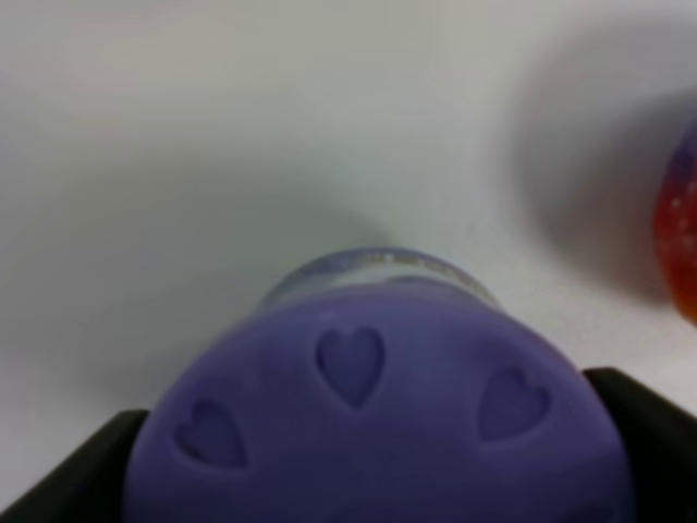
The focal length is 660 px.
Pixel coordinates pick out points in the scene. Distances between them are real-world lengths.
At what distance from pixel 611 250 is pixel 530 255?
20mm

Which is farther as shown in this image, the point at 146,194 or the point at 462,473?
the point at 146,194

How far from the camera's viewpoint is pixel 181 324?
172 millimetres

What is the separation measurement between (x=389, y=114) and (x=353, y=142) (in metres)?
0.011

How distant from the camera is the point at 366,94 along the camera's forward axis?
159 mm

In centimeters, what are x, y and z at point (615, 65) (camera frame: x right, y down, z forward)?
(6.4, -4.9, 16.2)

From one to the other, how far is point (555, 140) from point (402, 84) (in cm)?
4.0

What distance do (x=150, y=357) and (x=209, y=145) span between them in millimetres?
57

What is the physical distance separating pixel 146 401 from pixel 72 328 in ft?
0.088

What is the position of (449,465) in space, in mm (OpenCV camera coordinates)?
(12, 25, 82)

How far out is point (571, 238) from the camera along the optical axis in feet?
0.553

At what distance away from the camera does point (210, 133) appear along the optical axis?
0.164 meters

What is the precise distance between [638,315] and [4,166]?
165 millimetres

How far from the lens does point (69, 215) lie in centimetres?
16.8

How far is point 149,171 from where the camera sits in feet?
0.545

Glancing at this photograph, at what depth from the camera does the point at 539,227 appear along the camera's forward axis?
16.8cm

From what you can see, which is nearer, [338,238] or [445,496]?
[445,496]

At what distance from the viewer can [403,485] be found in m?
0.082

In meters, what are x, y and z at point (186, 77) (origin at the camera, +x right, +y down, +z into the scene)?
(-0.041, -0.046, 0.163)

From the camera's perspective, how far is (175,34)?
16.1 centimetres

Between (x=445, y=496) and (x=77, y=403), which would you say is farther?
(x=77, y=403)
